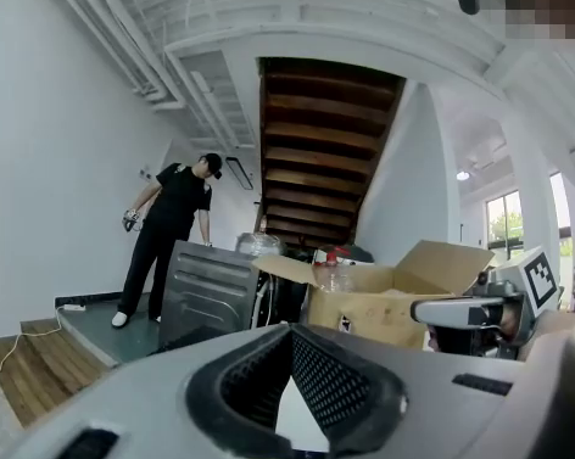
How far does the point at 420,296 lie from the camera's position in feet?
1.784

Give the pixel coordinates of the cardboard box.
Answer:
(385, 289)

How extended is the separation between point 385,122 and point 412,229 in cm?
107.3

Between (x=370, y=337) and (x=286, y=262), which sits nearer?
(x=370, y=337)

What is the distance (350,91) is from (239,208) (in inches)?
131.94

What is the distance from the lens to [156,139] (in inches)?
75.17

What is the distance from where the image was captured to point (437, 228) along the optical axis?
92.6cm

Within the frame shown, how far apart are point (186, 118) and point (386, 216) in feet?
9.533

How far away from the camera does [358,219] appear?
263.7 cm

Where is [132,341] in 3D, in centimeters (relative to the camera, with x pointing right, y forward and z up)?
(-121.0, 103.7, -86.3)

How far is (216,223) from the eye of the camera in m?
3.832

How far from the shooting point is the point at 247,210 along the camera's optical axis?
418.7 cm

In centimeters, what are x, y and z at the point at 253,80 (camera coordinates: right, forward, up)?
(-31.2, 143.8, 138.6)

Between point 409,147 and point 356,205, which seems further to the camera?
point 356,205

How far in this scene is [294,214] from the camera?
261.9cm

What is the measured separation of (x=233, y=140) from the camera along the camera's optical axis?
2463 millimetres

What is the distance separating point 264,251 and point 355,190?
4.230 ft

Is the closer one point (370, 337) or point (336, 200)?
point (370, 337)
